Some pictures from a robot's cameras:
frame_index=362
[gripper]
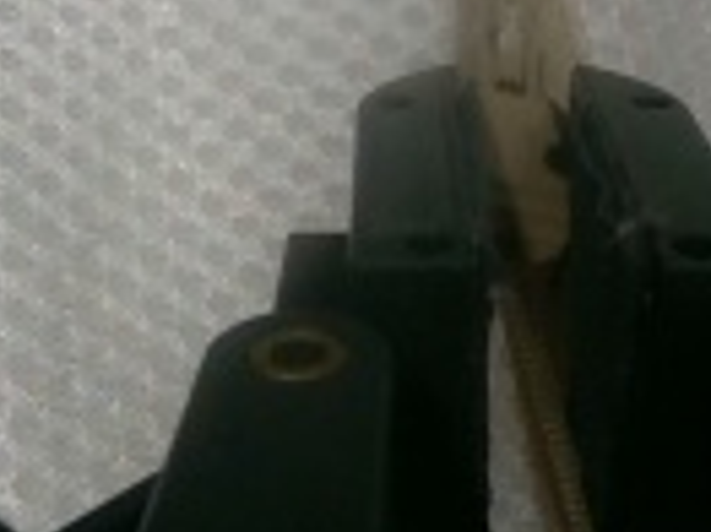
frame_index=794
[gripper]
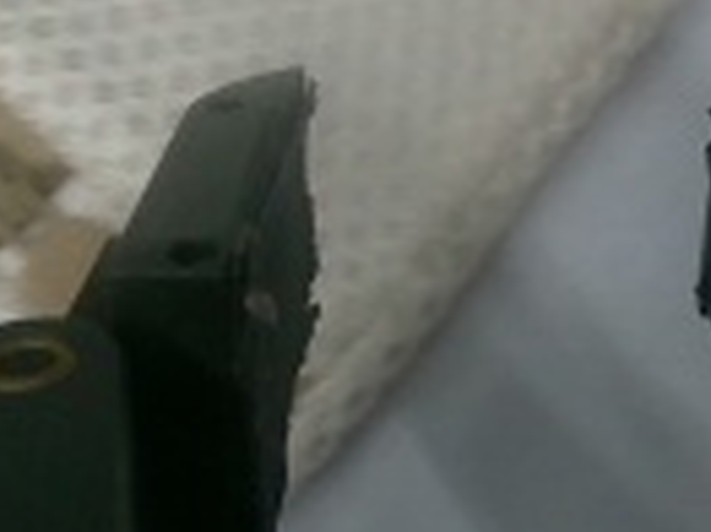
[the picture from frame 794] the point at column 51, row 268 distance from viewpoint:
0.126m
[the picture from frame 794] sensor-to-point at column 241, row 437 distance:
0.077m
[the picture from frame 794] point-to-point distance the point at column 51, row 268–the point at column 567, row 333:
0.057m
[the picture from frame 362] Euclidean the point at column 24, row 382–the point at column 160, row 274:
0.015m
